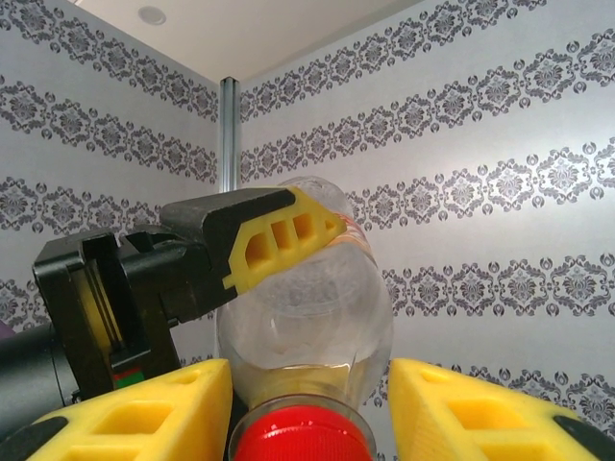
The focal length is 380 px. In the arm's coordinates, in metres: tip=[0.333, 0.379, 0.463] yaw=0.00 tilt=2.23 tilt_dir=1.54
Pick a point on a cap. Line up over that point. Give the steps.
Cap: pixel (302, 432)
Going straight down, the gripper lands at: (310, 387)
Error right in the picture ≈ -0.002 m
Error up in the picture ≈ -0.020 m
Picture right, in the arm's axes = (cos(yaw), sin(yaw)) = (cos(0.00), sin(0.00)) = (1.000, 0.000)
Picture up, in the arm's axes = (-sin(yaw), cos(yaw)) = (0.000, 1.000)
Move = error right × picture right + error up × picture up = -0.002 × (1.000, 0.000) + (-0.020) × (0.000, 1.000) = (-0.002, -0.020) m
Target = tip + move = (0.333, 0.379) + (-0.002, -0.020) = (0.331, 0.359) m
Length of the move = √((-0.002)² + (-0.020)²) = 0.02010 m
Lined up to begin with (within 0.02 m)? 0.02010 ≥ 0.02, so no
